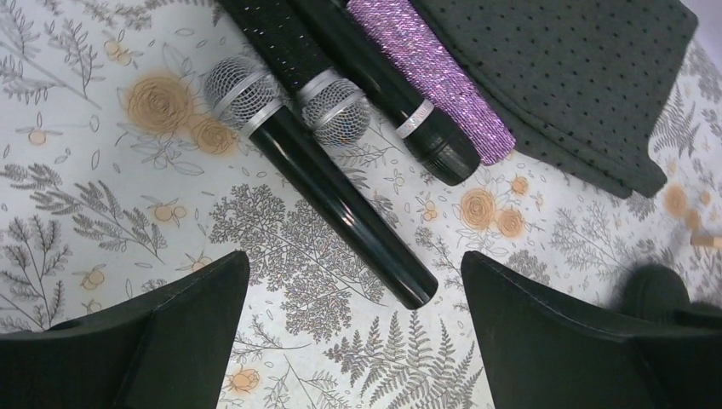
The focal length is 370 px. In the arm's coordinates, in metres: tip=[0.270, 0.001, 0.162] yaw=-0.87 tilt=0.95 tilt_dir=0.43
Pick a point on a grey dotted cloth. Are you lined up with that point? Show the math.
Grey dotted cloth: pixel (572, 63)
Where the gripper would land if lowered vertically: (294, 236)
Offset right in the picture ≈ 0.281 m
Offset up in the picture ≈ 0.175 m
Picture right, in the arm's axes = (cos(yaw), sin(yaw)) = (cos(-0.87), sin(-0.87)) = (0.645, -0.764)
Picture up, in the arm's axes = (-sin(yaw), cos(yaw)) = (0.764, 0.645)
Move = offset right × picture right + offset up × picture up = 0.281 × (0.645, -0.764) + 0.175 × (0.764, 0.645) = (0.315, -0.102) m
Target = tip + move = (0.270, 0.001) + (0.315, -0.102) = (0.585, -0.101) m
Distance to move = √(0.315² + (-0.102)²) = 0.331 m
Lined up (within 0.02 m)? 0.331 ≥ 0.02, so no
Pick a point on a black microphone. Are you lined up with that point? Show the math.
Black microphone: pixel (242, 91)
Where the gripper would land if lowered vertically: (294, 236)
Offset right in the picture ≈ -0.043 m
Offset up in the picture ≈ 0.095 m
Picture right, in the arm's axes = (cos(yaw), sin(yaw)) = (cos(-0.87), sin(-0.87)) = (0.645, -0.764)
Picture up, in the arm's axes = (-sin(yaw), cos(yaw)) = (0.764, 0.645)
Move = offset right × picture right + offset up × picture up = -0.043 × (0.645, -0.764) + 0.095 × (0.764, 0.645) = (0.045, 0.094) m
Target = tip + move = (0.270, 0.001) + (0.045, 0.094) = (0.315, 0.095) m
Distance to move = √(0.045² + 0.094²) = 0.104 m
Lined up (within 0.02 m)? 0.104 ≥ 0.02, so no
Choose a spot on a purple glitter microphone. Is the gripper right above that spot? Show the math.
Purple glitter microphone: pixel (389, 20)
Where the gripper would land if lowered vertically: (294, 236)
Offset right in the picture ≈ 0.065 m
Offset up in the picture ≈ 0.167 m
Picture right, in the arm's axes = (cos(yaw), sin(yaw)) = (cos(-0.87), sin(-0.87)) = (0.645, -0.764)
Picture up, in the arm's axes = (-sin(yaw), cos(yaw)) = (0.764, 0.645)
Move = offset right × picture right + offset up × picture up = 0.065 × (0.645, -0.764) + 0.167 × (0.764, 0.645) = (0.170, 0.058) m
Target = tip + move = (0.270, 0.001) + (0.170, 0.058) = (0.440, 0.059) m
Distance to move = √(0.170² + 0.058²) = 0.180 m
Lined up (within 0.02 m)? 0.180 ≥ 0.02, so no
